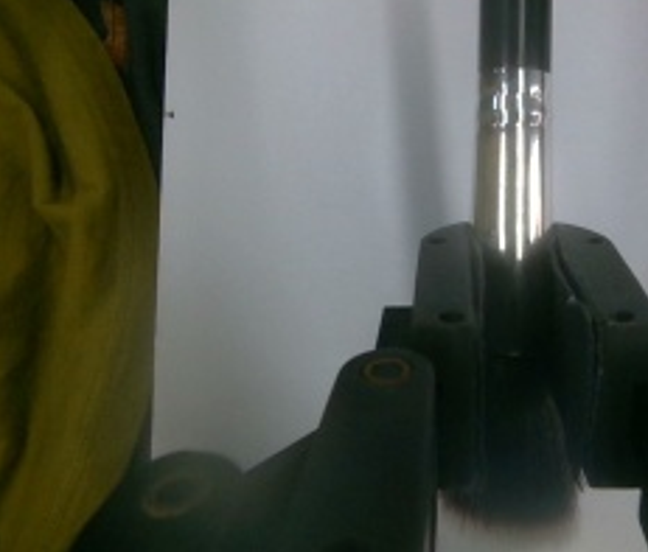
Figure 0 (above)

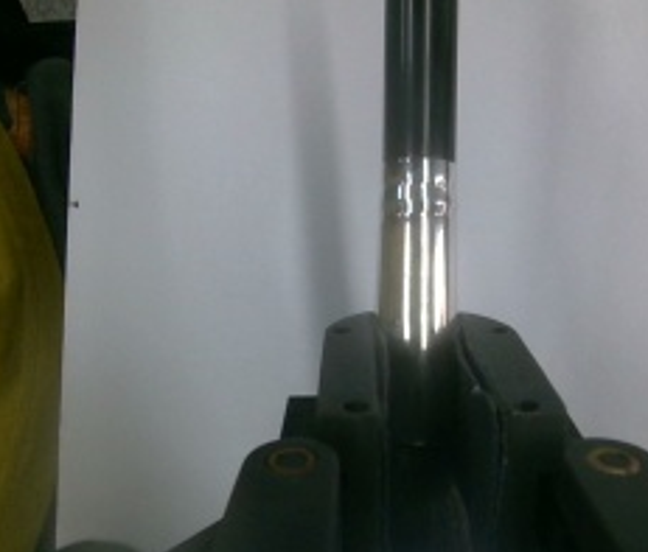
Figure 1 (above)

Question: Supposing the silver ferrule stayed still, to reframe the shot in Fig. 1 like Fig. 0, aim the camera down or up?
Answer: Down

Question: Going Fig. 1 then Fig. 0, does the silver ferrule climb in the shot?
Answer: Yes

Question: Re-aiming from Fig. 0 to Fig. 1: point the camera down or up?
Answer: Up

